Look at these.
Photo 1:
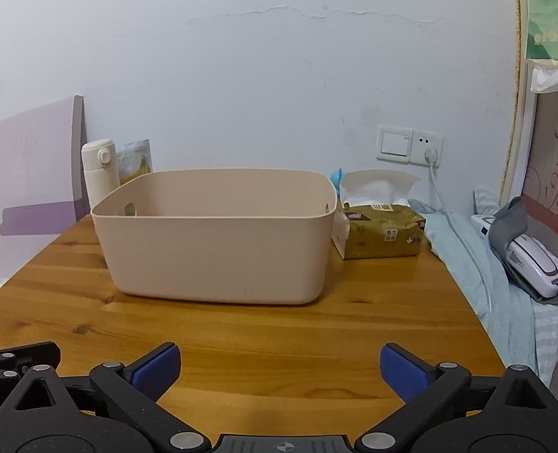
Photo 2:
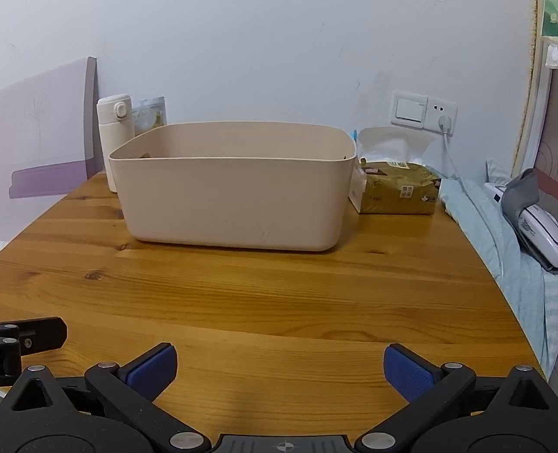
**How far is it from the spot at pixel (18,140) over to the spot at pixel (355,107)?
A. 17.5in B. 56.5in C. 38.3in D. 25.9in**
C.

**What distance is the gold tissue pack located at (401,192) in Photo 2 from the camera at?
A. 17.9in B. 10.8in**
A.

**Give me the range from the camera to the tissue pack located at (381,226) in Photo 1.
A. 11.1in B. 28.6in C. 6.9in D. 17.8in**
D.

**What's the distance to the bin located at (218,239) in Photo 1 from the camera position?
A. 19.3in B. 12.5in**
B.

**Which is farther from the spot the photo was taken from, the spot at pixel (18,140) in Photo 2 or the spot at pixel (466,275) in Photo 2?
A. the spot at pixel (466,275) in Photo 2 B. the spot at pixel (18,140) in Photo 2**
B.

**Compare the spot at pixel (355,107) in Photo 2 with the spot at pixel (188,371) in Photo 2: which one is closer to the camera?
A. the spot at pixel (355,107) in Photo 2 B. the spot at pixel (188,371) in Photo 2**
B.

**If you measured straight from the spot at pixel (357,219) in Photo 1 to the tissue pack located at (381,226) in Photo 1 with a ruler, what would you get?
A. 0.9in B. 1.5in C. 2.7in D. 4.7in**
B.

